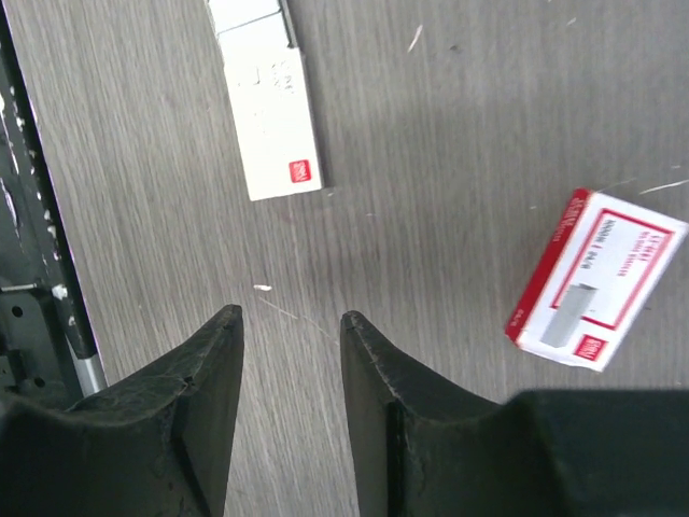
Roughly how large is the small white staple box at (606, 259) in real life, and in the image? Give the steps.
Real size ≈ 6.7 cm
Edges: (555, 361), (634, 204)
Apparent size = √((634 - 555)² + (361 - 204)²) = 176 px
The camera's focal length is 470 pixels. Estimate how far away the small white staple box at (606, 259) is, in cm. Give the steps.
Depth = focal length · real size / apparent size = 470 · 6.7 / 176 = 17.9 cm
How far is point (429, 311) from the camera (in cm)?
21.0
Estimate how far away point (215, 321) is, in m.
0.129
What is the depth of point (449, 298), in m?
0.207
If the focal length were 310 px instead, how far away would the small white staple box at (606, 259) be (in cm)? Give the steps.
Depth = focal length · real size / apparent size = 310 · 6.7 / 176 = 11.8 cm
